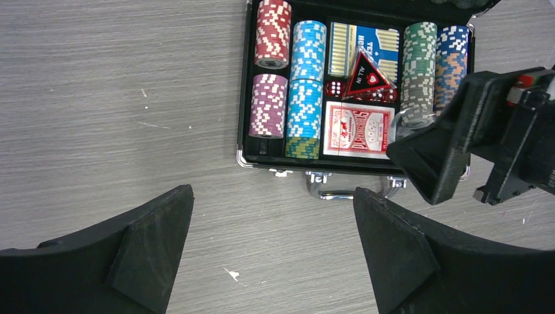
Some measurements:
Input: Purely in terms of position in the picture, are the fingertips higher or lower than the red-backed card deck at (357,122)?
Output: The fingertips are lower in the picture.
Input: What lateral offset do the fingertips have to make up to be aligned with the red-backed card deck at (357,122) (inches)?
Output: That's 4.0 in right.
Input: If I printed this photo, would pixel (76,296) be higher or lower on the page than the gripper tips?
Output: Pixel (76,296) is lower in the photo.
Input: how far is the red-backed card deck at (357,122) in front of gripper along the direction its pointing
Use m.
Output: Roughly 0.175 m ahead of the tips.
